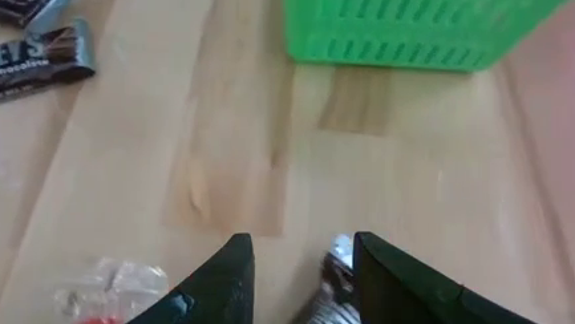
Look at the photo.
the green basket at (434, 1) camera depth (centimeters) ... 15.5
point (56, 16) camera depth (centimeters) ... 19.0
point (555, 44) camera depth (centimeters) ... 21.8
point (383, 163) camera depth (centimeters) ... 17.0
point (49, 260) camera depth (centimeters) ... 13.6
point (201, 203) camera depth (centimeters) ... 15.2
